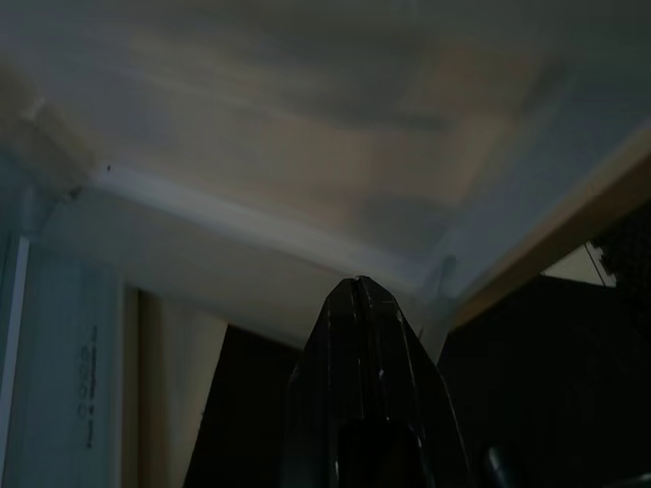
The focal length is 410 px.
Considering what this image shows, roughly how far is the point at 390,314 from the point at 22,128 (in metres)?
0.405

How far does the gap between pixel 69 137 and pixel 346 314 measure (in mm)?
399

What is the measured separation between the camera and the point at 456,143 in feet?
0.745

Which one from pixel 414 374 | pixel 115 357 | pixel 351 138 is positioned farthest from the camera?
pixel 115 357

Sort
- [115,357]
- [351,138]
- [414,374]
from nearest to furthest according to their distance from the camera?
[414,374] < [351,138] < [115,357]

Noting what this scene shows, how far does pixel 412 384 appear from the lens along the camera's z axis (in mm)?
69

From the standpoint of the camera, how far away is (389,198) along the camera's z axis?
0.308 metres

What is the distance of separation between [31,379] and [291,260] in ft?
1.112

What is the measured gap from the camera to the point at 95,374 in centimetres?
54.9

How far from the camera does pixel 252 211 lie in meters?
0.348

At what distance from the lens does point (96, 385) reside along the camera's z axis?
0.548 m

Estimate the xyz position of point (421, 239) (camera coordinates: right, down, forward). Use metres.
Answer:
(0.075, -0.005, 0.332)

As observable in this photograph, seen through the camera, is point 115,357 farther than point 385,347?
Yes

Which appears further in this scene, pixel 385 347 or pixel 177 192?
pixel 177 192

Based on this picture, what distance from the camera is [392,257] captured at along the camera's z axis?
0.323 m

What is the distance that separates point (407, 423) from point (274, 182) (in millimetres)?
252

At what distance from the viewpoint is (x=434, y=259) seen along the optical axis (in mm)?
309

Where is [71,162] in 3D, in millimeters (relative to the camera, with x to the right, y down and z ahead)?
(-253, -81, 389)

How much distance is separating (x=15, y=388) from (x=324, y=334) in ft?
1.587

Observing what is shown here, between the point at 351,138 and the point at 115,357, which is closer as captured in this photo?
the point at 351,138

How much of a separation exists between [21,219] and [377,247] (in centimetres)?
34.9

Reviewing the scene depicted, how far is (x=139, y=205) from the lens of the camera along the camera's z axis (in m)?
0.376

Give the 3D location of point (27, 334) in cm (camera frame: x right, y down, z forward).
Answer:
(-33.7, 10.0, 44.3)
